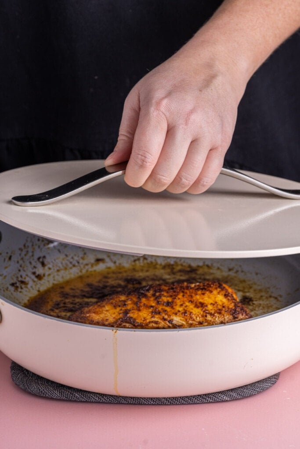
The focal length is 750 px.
Question: Which is the more faraway one, the surface at <98, 93> or the textured fabric trivet @ <84, 395>?
Answer: The surface at <98, 93>.

Question: what depth is the surface at <162, 347> at
(in centimeters)
Answer: 55.7 cm.

Question: What distance is there between the textured fabric trivet @ <84, 395> and the surface at <142, 373> in centimeters?
Answer: 5.7 cm.

Question: Is it the surface at <142, 373> or the surface at <92, 286> that's closer to the camera?
Answer: The surface at <142, 373>.

